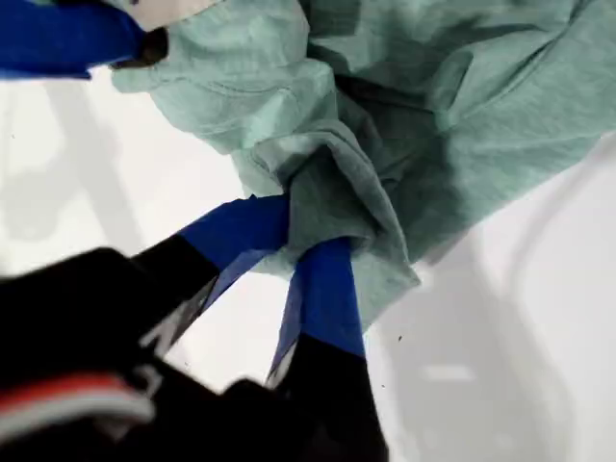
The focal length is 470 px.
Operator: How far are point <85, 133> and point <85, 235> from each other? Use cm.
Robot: 7.0 centimeters
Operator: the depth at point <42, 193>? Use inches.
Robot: 12.3 inches
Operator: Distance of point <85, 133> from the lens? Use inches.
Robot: 10.7 inches
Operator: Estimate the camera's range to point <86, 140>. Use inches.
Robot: 10.8 inches
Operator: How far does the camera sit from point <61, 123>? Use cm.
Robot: 27.8 centimeters
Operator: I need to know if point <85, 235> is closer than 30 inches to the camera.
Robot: Yes
